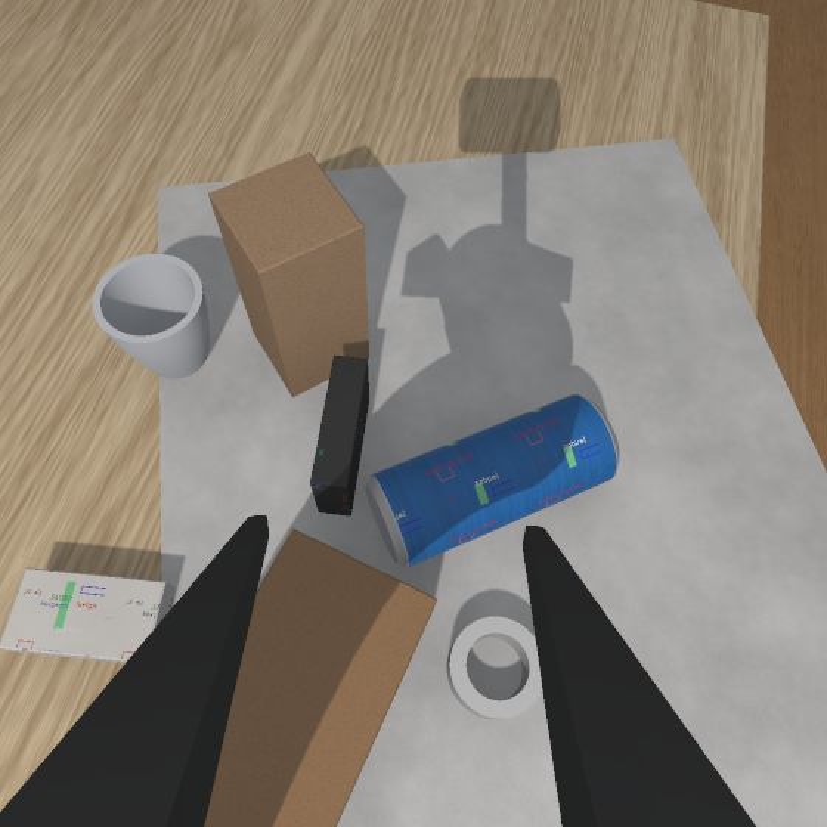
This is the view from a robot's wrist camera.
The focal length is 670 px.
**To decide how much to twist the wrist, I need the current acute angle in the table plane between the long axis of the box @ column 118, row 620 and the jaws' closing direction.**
4 deg

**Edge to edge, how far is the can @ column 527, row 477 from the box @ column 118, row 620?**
4.5 inches

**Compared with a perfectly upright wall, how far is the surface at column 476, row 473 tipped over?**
87 deg

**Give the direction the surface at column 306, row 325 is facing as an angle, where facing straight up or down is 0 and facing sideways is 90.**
90 deg

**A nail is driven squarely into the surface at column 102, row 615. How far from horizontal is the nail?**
90 deg

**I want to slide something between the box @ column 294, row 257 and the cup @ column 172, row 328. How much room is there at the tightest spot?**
0.7 inches

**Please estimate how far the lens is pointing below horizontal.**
64 deg

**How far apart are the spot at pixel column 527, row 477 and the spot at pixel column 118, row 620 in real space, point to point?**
8.7 inches

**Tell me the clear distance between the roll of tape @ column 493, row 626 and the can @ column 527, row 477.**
1.5 inches

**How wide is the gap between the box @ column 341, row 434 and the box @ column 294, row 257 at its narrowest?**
0.5 inches

